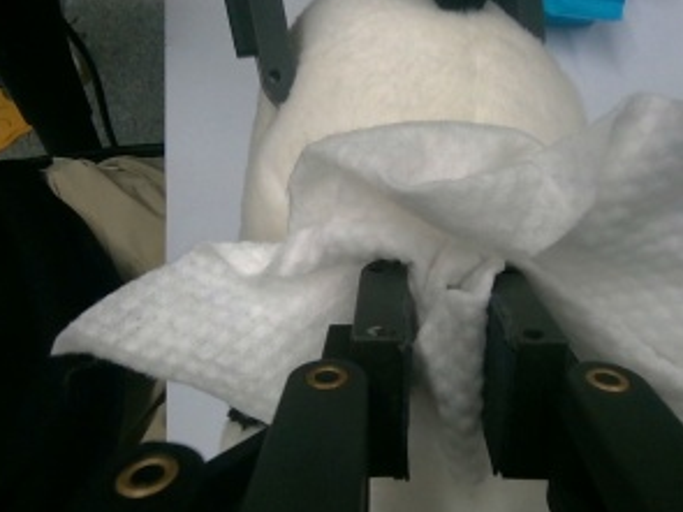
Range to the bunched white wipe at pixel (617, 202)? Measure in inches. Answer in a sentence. From where the picture was taken, the bunched white wipe at pixel (617, 202) is about 3.3 in away.
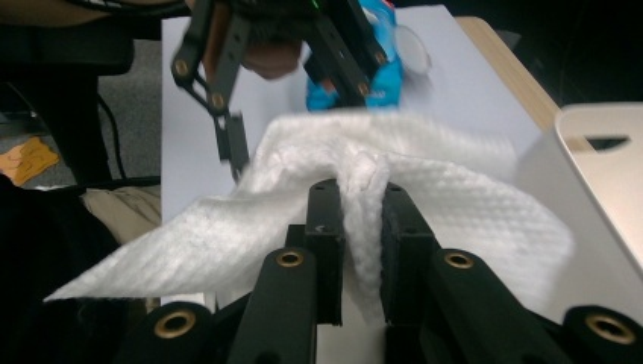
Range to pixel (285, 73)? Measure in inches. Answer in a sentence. From where the picture was taken, pixel (285, 73) is about 9.4 in away.
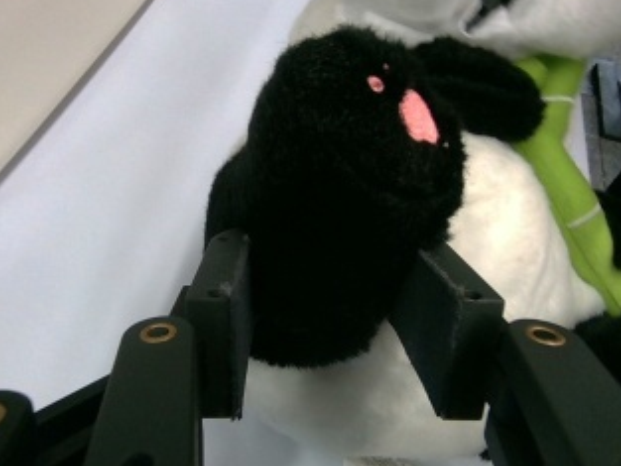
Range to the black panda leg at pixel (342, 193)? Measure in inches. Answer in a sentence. From where the picture was taken, the black panda leg at pixel (342, 193) is about 3.1 in away.
